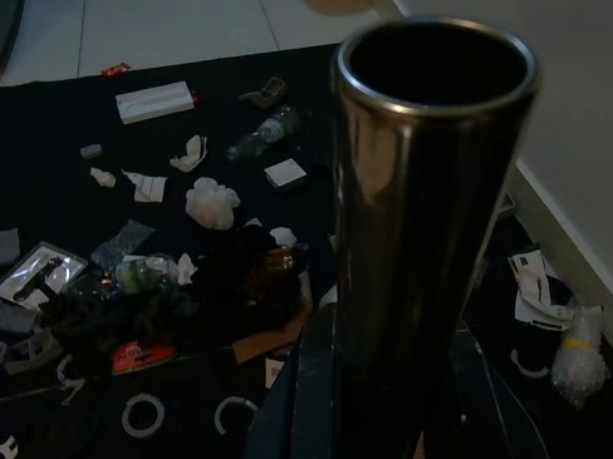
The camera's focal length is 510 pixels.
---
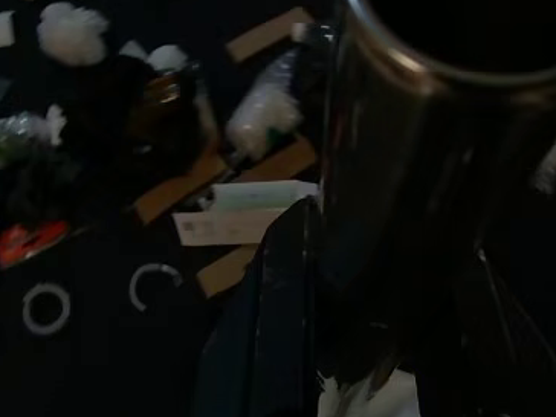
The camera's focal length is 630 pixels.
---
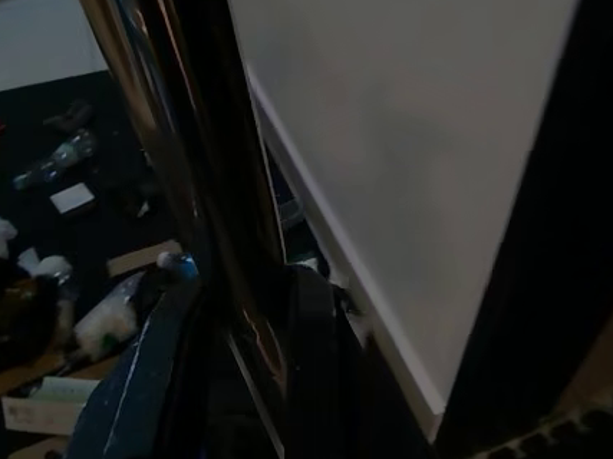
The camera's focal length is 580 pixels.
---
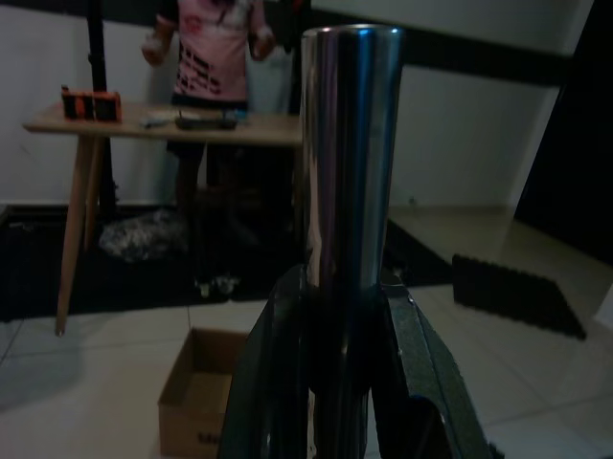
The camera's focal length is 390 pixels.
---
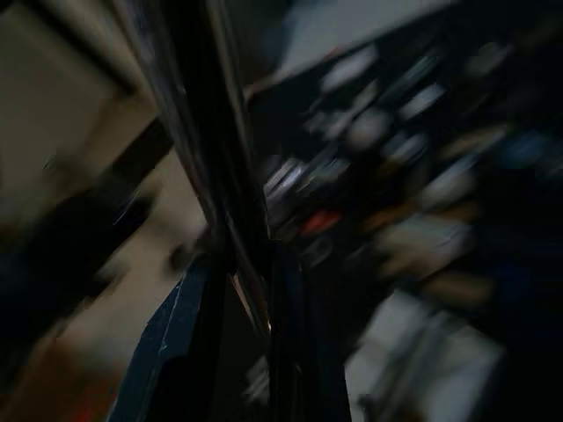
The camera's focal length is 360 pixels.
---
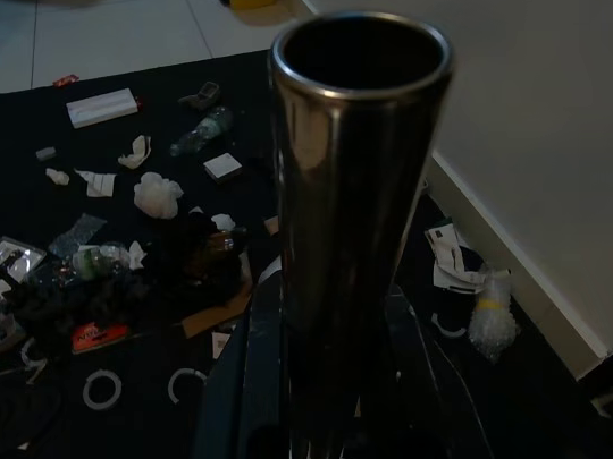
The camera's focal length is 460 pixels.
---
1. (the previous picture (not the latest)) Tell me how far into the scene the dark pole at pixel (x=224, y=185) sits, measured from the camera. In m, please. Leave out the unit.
0.084
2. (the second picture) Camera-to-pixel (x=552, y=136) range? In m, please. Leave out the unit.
0.062
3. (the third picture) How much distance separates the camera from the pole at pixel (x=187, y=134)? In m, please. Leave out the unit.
0.083
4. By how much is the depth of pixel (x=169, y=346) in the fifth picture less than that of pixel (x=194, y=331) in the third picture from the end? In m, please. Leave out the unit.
1.036
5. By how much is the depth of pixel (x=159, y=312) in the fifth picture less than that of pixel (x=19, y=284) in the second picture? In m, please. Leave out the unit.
0.752
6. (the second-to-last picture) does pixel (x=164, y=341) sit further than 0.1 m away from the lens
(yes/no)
no
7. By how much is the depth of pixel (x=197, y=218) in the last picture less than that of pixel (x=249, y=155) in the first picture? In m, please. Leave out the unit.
0.322
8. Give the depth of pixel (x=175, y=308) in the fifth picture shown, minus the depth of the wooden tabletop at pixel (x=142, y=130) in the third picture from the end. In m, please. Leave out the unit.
-1.023
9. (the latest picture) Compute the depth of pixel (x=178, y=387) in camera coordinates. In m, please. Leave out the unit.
0.741
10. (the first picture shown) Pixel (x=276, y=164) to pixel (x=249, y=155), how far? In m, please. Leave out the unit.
0.064
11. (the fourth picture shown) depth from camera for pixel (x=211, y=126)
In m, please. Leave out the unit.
1.186
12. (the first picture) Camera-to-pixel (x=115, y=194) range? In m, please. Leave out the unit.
1.076
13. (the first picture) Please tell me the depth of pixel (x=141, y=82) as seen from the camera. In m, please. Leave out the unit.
1.359
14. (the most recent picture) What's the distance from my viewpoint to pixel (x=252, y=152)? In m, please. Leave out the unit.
1.115
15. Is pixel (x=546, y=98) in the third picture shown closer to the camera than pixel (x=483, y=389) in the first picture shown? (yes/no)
no
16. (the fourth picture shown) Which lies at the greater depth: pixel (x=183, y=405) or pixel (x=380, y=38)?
pixel (x=183, y=405)
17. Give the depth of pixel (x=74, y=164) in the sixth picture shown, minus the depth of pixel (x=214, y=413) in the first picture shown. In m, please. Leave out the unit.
0.327
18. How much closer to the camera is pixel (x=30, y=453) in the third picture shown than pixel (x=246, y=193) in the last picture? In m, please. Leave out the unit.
0.224
